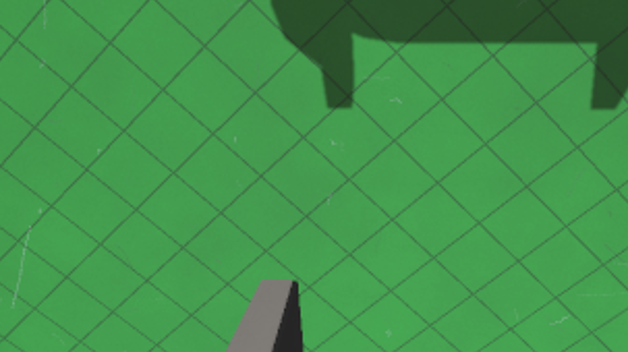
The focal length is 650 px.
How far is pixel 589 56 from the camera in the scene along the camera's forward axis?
161mm

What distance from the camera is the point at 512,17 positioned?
0.160 m

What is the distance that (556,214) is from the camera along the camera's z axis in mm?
183

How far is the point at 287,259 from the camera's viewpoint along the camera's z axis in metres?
0.204

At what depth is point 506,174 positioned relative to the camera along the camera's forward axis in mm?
180
